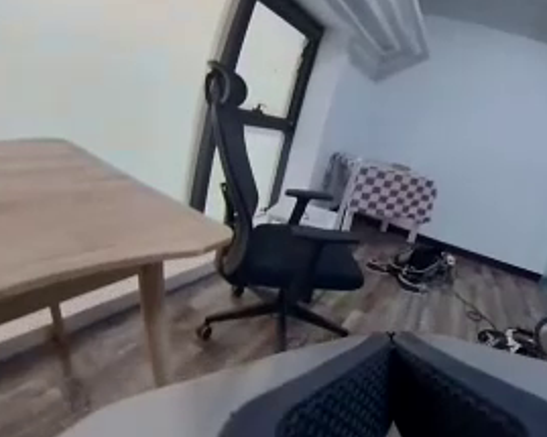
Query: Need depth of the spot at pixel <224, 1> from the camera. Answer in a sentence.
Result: I'd say 1.54 m.
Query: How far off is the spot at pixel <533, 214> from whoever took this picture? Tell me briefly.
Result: Approximately 2.41 m.
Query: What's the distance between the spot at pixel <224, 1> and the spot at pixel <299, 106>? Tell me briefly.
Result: Best guess: 1.16 m.
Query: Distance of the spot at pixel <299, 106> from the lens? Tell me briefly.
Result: Depth: 2.54 m.
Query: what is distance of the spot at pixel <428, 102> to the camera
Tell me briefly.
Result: Around 2.81 m.
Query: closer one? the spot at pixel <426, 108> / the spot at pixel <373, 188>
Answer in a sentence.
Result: The closer one is the spot at pixel <373, 188>.
